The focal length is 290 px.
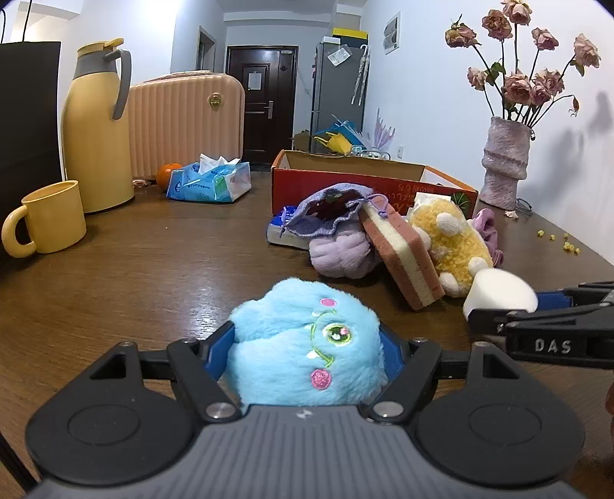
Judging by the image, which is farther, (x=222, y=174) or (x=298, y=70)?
(x=298, y=70)

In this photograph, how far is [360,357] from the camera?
11.8 centimetres

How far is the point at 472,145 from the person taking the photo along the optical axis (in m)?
1.038

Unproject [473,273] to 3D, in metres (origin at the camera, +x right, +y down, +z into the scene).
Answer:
(0.147, 0.014, 0.221)

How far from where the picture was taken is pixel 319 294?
14.8 centimetres

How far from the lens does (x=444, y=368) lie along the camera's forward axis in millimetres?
91

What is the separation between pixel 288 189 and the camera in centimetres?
38.2

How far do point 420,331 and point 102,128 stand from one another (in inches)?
20.54

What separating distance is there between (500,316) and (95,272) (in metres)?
0.366

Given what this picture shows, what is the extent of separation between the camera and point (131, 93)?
458 millimetres

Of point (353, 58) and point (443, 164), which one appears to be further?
point (353, 58)

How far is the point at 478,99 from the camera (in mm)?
934

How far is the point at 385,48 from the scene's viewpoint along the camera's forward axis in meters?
1.979

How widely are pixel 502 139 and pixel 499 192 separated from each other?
0.459 feet

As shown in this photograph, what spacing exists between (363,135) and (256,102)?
231.6cm

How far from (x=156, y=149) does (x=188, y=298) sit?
1.497ft

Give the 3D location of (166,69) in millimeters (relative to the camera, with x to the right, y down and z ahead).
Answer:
(-1315, -1769, 2054)

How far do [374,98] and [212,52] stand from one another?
2507 mm

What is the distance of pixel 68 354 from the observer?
15.0 cm

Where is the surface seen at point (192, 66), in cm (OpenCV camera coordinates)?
(-131.8, -219.5, 260.7)

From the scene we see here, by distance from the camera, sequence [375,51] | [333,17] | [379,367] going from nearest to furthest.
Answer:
1. [379,367]
2. [375,51]
3. [333,17]

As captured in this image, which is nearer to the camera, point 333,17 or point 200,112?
point 200,112

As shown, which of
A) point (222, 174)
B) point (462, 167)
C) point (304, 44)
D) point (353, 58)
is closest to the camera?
point (222, 174)
